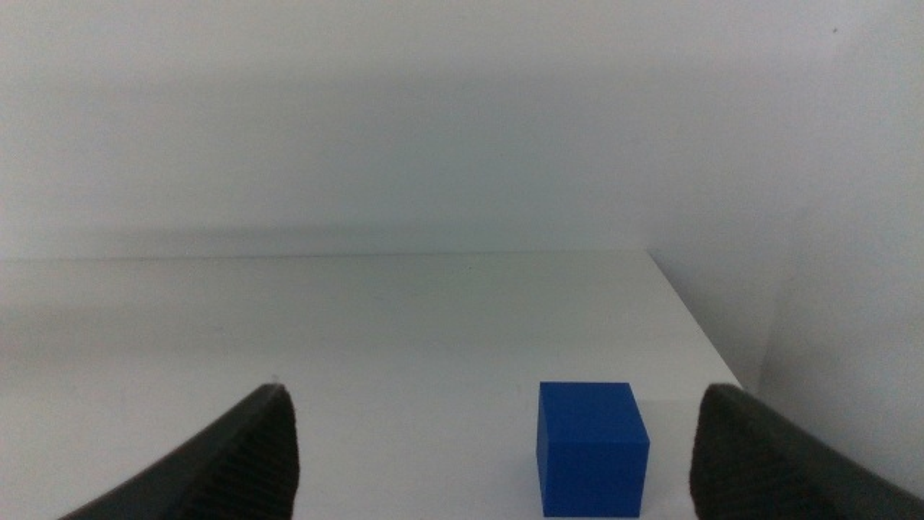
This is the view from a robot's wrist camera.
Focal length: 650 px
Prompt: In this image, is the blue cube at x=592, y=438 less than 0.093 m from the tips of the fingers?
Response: no

